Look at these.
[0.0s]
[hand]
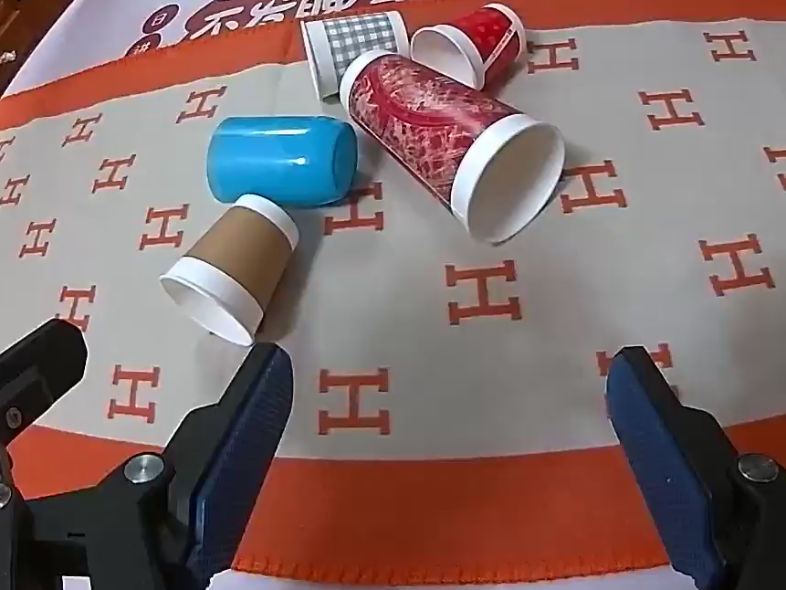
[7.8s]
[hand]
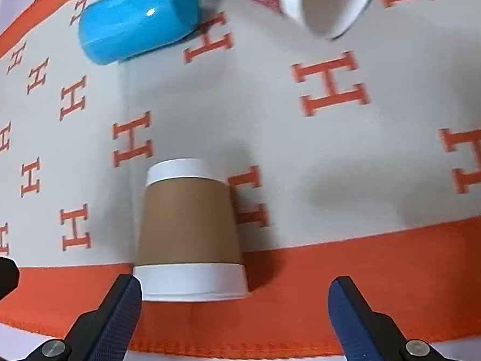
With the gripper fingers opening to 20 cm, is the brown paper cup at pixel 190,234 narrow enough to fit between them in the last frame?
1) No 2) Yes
2
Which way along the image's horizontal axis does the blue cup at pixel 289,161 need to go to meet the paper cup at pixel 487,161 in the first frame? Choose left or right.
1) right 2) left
1
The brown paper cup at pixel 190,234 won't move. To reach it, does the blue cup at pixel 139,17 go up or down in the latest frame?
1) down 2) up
1
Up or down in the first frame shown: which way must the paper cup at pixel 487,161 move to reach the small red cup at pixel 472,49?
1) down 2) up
2
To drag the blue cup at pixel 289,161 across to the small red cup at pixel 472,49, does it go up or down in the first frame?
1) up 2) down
1
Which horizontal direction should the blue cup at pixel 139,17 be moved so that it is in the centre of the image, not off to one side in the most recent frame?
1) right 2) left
1
